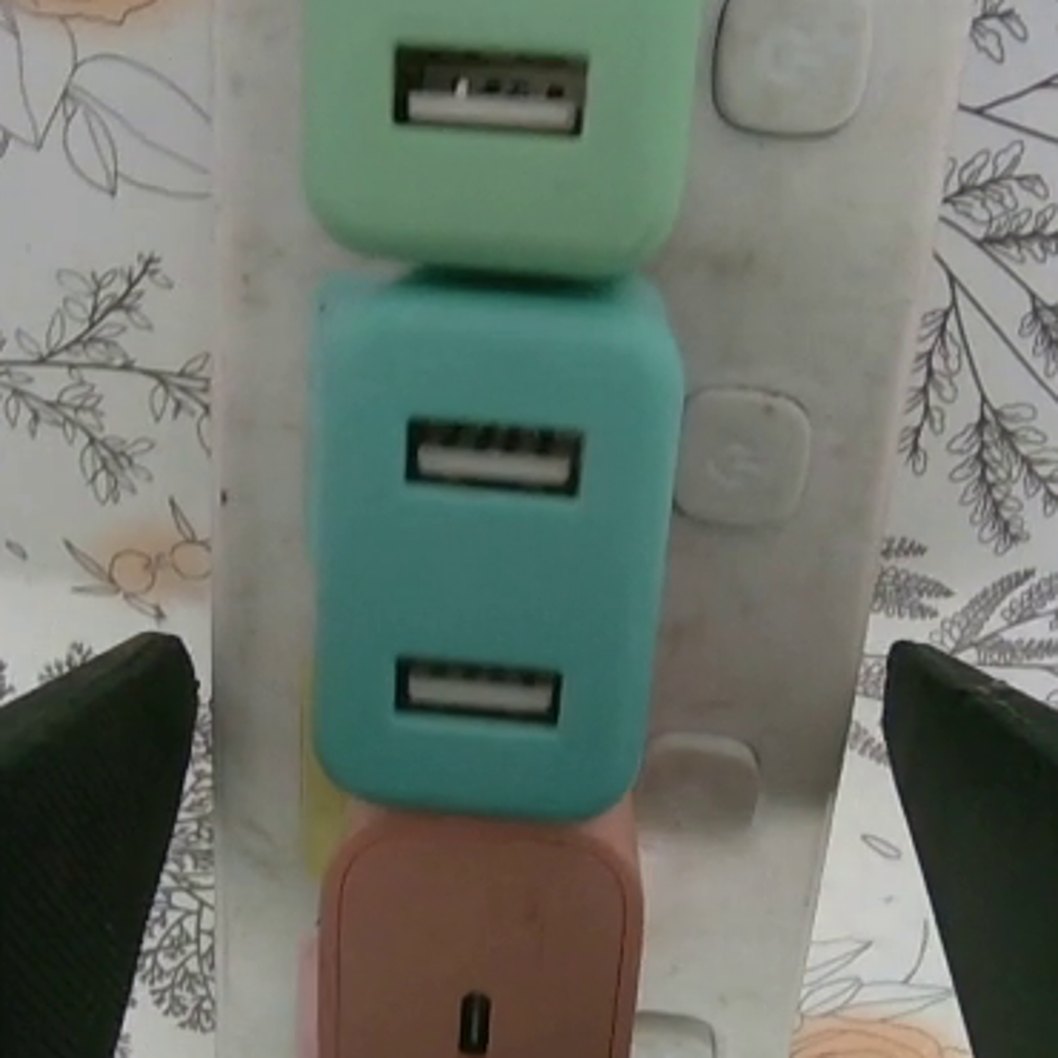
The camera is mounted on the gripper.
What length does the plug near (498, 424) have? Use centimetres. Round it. 4 centimetres
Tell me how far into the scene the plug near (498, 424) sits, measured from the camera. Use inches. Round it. 3 inches
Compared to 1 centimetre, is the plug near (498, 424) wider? yes
